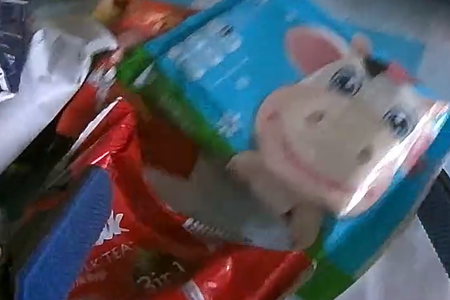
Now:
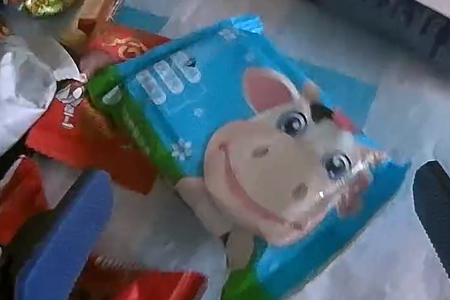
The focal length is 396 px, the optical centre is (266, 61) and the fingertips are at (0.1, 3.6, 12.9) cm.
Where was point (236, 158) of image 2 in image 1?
[289, 127]
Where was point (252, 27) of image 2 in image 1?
out of view
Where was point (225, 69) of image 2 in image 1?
[265, 33]
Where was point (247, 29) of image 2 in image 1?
out of view
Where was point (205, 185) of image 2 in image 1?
[260, 160]
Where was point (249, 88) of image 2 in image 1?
[294, 50]
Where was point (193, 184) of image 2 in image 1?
[247, 160]
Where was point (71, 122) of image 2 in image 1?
[104, 105]
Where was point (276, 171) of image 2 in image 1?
[335, 135]
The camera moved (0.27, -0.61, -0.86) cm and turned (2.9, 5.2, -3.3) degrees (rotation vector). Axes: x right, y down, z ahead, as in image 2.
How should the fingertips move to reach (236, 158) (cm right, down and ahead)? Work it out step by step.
In image 1: (289, 127)
Lens distortion: too large to triangulate
Depth ≈ 11.5 cm
Right of the camera = (x − centre x) × depth ÷ focal length = (236 − 266) × 11.5 ÷ 396 = -0.9 cm
Down from the camera = (y − centre y) × depth ÷ focal length = (158 − 61) × 11.5 ÷ 396 = 2.8 cm
Offset = (right, down, depth) − fingertips = (-0.9, 2.8, 11.5) − (0.1, 3.6, 12.9) = (-1.0, -0.8, -1.4) cm
Between the fingers? maybe
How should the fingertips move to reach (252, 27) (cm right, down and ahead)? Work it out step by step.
In image 1: out of view, so can't triangulate
Depth ≈ 15.1 cm
Right of the camera = (x − centre x) × depth ÷ focal length = (252 − 266) × 15.1 ÷ 396 = -0.5 cm
Down from the camera = (y − centre y) × depth ÷ focal length = (27 − 61) × 15.1 ÷ 396 = -1.3 cm
Offset = (right, down, depth) − fingertips = (-0.5, -1.3, 15.1) − (0.1, 3.6, 12.9) = (-0.6, -4.9, 2.2) cm
Between the fingers? no
